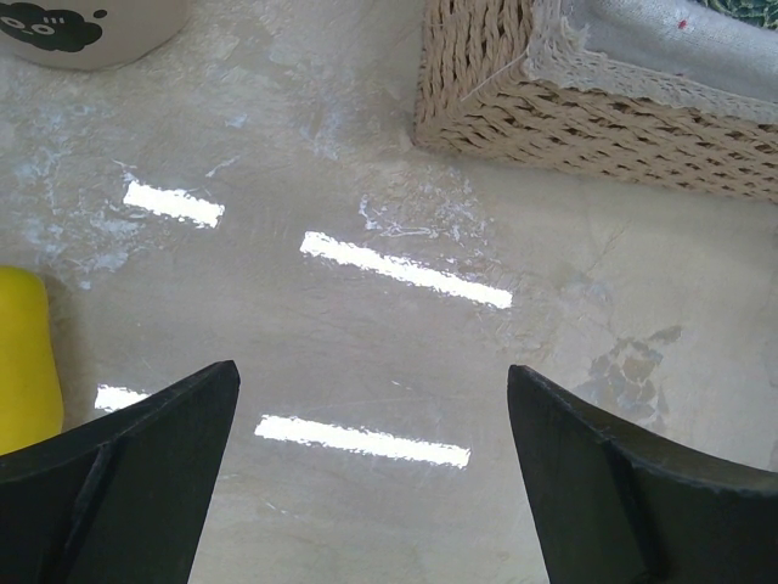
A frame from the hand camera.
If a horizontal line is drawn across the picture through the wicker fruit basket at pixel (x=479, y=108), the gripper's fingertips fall below it.
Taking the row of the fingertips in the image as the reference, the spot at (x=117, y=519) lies below it.
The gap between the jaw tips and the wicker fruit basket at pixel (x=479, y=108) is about 15 centimetres.
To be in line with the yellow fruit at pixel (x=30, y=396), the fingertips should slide 16 centimetres to the left.
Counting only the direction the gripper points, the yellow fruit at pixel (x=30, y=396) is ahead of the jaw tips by 3 centimetres.
